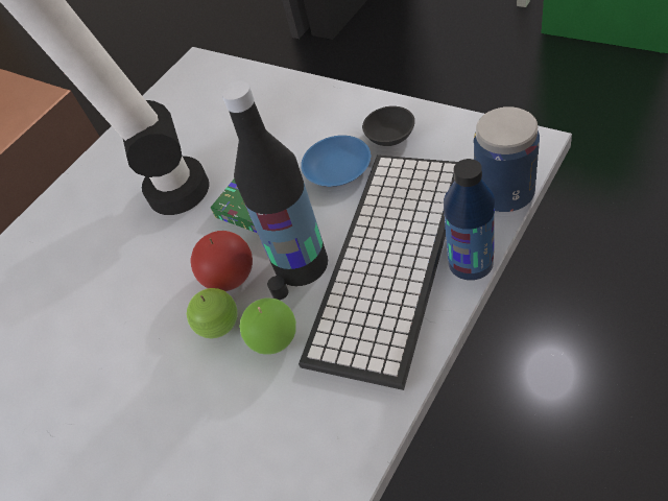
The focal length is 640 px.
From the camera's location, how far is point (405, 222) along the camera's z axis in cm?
87.5

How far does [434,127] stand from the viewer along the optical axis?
1001mm

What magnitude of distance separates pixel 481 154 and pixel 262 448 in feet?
1.452

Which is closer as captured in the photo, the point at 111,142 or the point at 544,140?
the point at 544,140

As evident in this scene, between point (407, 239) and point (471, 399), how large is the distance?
2.136 feet

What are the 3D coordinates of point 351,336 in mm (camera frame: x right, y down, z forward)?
(21, 105, 783)

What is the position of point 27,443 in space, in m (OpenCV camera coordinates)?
(-0.383, 0.241, 0.793)

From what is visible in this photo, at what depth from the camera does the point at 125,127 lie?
34.31 inches

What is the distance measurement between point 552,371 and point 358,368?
2.547 feet

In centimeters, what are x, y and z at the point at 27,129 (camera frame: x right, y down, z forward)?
(-84.9, -33.4, 175.7)

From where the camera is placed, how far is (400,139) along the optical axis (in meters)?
0.963

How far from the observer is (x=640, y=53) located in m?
1.937

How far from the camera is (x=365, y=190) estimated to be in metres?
0.929

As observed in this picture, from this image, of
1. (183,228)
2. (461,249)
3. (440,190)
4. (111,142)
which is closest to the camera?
(461,249)

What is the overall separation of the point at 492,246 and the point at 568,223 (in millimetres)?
913

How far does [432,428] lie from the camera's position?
1.358 m

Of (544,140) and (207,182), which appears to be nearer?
(544,140)

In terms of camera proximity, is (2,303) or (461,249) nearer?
(461,249)

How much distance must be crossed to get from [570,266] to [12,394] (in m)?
1.215

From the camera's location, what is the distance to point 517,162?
796 mm

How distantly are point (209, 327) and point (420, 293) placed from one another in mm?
266

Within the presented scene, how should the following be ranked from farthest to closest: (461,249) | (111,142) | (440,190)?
(111,142) → (440,190) → (461,249)

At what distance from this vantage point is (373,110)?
3.457ft
